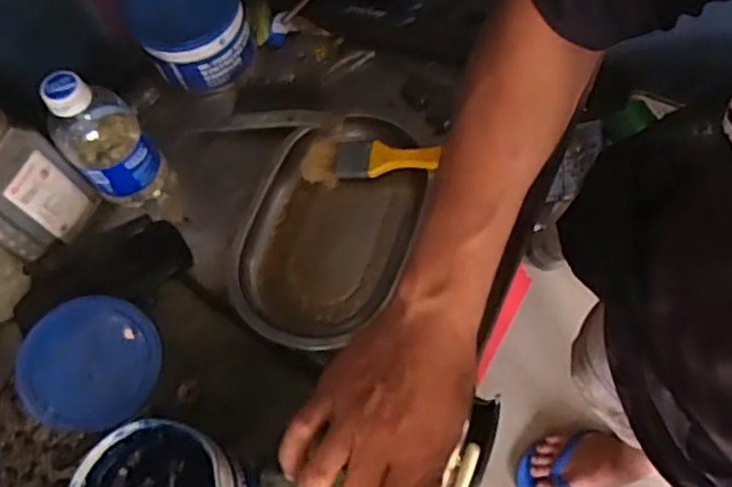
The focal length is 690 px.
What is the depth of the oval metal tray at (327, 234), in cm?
61.7
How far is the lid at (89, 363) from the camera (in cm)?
54.0
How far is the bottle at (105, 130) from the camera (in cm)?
57.7
